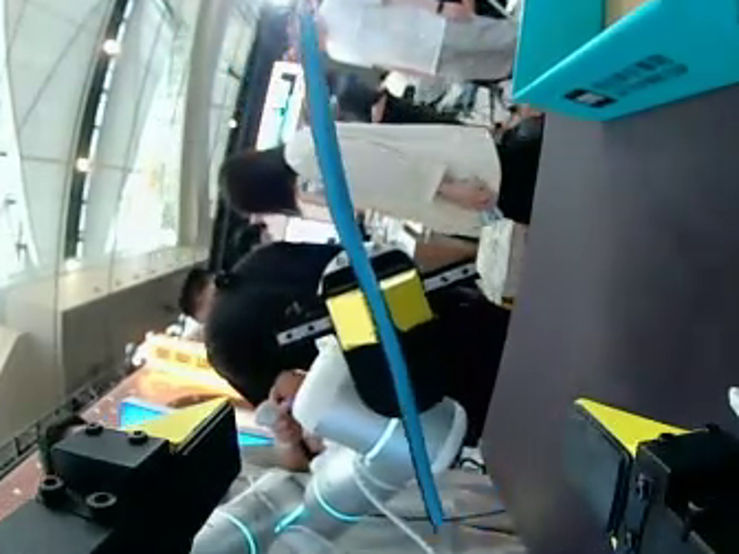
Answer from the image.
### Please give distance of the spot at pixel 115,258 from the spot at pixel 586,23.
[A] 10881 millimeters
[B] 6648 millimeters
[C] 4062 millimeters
[B]

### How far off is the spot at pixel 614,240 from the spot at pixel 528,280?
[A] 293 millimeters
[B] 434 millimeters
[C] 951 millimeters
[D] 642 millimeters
[A]

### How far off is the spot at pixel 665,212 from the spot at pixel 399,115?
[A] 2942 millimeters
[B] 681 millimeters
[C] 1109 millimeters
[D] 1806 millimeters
[A]

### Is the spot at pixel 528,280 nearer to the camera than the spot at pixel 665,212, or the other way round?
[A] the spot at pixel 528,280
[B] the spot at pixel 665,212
[B]

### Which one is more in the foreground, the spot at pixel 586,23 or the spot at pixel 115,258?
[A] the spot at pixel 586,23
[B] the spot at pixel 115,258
[A]

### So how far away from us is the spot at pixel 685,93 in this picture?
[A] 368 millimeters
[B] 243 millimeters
[A]

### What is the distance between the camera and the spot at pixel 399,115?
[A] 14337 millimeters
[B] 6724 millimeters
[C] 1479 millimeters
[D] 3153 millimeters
[D]

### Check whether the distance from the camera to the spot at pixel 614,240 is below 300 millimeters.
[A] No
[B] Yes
[A]

